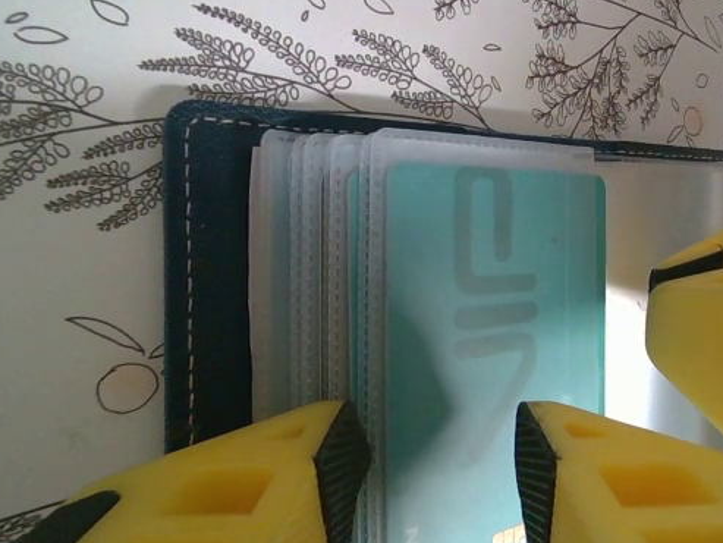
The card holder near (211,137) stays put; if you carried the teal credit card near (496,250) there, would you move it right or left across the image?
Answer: left
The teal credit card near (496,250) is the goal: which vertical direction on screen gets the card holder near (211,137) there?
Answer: down
